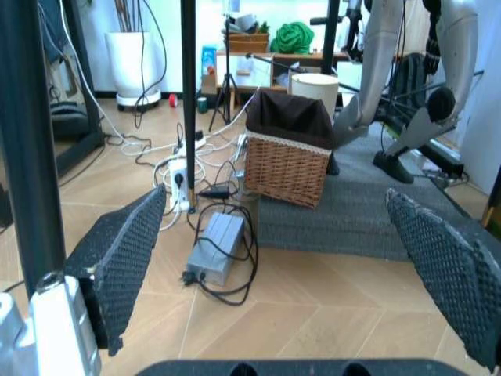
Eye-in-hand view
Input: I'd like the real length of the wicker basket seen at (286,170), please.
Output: 28.7 cm
